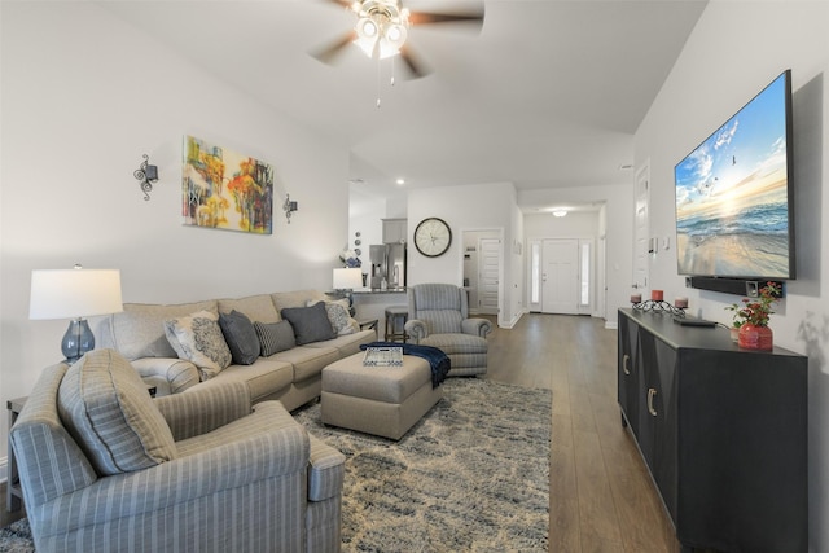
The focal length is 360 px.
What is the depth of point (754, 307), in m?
1.393
